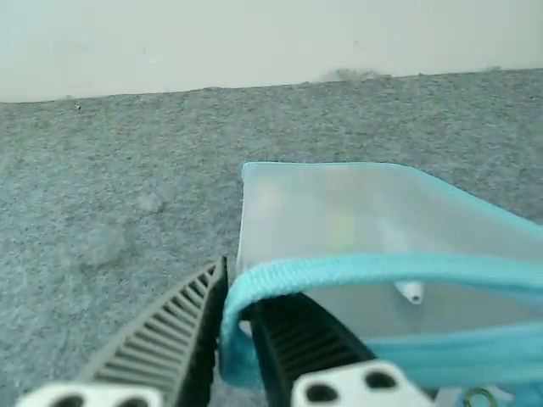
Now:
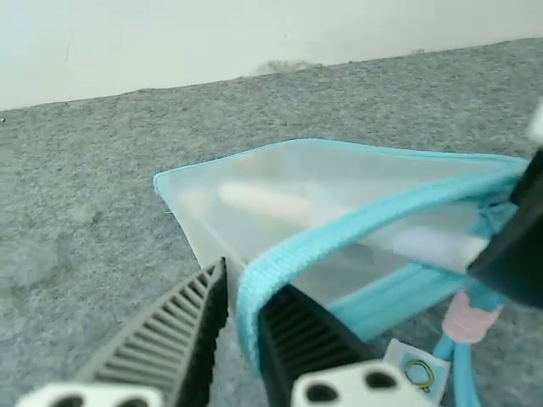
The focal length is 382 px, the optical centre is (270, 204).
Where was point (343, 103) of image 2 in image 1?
[411, 116]
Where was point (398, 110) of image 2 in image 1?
[470, 128]
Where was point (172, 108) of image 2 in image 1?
[237, 107]
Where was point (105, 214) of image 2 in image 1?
[170, 204]
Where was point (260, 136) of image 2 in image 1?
[325, 142]
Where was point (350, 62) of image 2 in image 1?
[420, 74]
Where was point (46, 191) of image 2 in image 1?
[115, 177]
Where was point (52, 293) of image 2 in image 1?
[117, 275]
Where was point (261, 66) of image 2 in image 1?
[328, 73]
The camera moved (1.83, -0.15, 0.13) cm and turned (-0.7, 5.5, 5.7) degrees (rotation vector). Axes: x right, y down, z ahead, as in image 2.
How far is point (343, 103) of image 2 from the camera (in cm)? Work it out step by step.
Same point in image 1: (411, 116)
Lens distortion: small
Corrected for the turn = (411, 116) rotated by (0.7, -5.5, -5.7) degrees = (362, 102)
Disparity in x = 362 - 343 = 19 px
Pixels from centre = 362 - 270 = 92 px
Depth = (focal length × move right - pixels from centre × move ahead) / disparity = (382 × 1.83 - 92 × 0.13) / 19 = (699.06 - 11.96) / 19 = 687.1 / 19 = 36.2 cm
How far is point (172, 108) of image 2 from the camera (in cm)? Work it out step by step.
Same point in image 1: (237, 107)
Lens distortion: small
Corrected for the turn = (237, 107) rotated by (0.7, -5.5, -5.7) degrees = (190, 106)
Disparity in x = 190 - 172 = 18 px
Pixels from centre = 190 - 270 = -80 px
Depth = (focal length × move right - pixels from centre × move ahead) / disparity = (382 × 1.83 - (-80) × 0.13) / 18 = (699.06 - (-10.4)) / 18 = 709.46 / 18 = 39.4 cm
